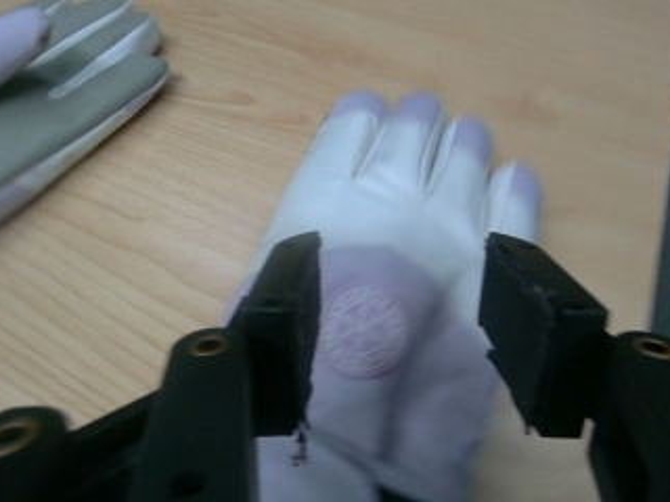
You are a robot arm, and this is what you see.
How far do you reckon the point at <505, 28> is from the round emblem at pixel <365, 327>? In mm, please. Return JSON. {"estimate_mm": 245}
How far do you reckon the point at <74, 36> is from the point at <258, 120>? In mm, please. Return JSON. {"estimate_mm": 116}
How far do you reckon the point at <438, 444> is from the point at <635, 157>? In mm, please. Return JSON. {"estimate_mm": 191}
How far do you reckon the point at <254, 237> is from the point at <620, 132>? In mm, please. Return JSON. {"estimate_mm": 209}
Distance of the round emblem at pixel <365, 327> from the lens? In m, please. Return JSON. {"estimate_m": 0.165}
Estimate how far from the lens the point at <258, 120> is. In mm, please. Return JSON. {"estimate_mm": 255}
